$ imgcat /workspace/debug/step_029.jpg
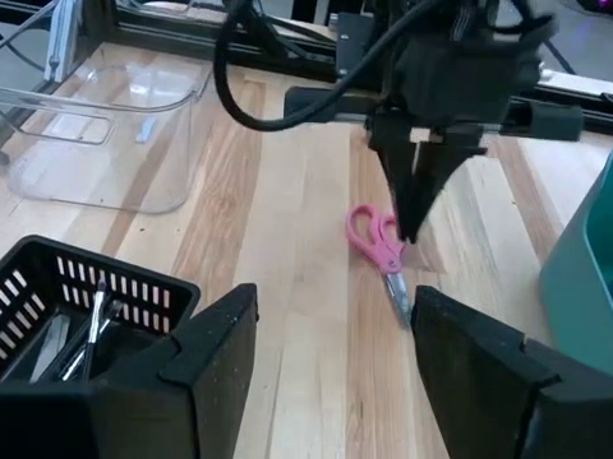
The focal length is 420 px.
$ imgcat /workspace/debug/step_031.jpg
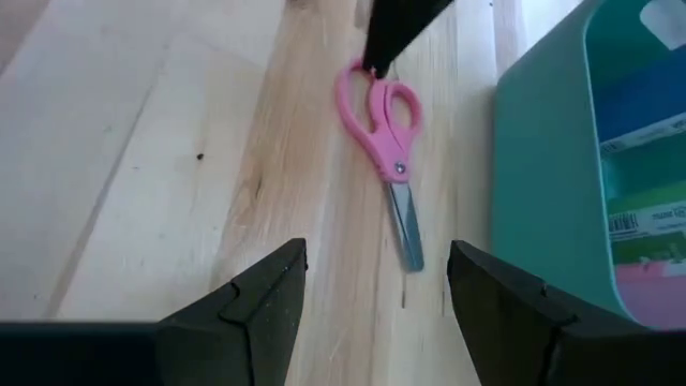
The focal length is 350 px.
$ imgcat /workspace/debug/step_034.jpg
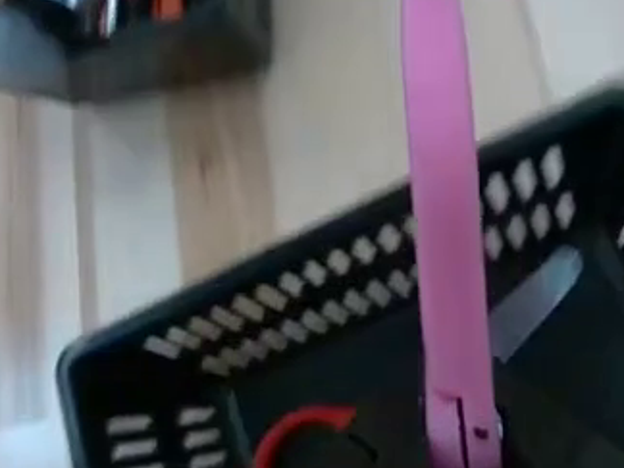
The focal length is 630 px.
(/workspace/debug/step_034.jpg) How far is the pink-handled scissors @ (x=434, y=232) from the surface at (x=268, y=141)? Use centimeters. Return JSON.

{"answer_cm": 15.1}

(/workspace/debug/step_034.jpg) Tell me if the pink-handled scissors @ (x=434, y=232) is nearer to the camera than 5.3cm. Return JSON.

{"answer": false}

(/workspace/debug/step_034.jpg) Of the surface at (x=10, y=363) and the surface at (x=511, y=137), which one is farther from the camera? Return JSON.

{"answer": "surface at (x=10, y=363)"}

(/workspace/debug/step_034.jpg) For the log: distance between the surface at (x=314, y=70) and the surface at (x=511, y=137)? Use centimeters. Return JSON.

{"answer_cm": 10.7}

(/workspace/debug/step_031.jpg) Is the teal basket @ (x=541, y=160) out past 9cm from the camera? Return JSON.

{"answer": true}

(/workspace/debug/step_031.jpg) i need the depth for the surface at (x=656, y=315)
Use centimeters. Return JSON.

{"answer_cm": 16.2}

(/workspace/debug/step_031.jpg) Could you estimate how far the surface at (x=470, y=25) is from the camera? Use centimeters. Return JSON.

{"answer_cm": 28.5}

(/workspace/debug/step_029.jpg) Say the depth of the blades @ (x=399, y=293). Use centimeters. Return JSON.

{"answer_cm": 32.5}

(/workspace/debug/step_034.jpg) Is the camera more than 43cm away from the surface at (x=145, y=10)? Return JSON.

{"answer": false}

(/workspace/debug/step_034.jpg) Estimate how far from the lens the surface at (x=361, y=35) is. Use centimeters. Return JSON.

{"answer_cm": 21.8}

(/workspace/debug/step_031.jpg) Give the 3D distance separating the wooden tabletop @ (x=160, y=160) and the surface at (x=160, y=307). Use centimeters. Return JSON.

{"answer_cm": 5.7}

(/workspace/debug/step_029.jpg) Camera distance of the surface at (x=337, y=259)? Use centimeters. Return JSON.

{"answer_cm": 33.9}

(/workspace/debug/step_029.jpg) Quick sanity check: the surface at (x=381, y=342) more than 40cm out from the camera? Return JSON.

{"answer": false}

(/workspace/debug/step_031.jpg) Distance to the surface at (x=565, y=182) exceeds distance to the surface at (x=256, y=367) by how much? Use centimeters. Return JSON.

{"answer_cm": 10.4}

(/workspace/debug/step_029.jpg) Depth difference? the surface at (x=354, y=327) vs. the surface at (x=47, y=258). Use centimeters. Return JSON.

{"answer_cm": 5.6}

